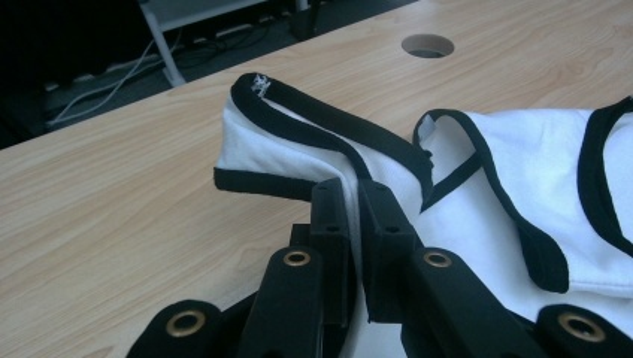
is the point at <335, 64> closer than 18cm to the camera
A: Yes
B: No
B
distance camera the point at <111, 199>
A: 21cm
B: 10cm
A
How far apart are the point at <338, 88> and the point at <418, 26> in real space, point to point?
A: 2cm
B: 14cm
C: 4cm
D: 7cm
B
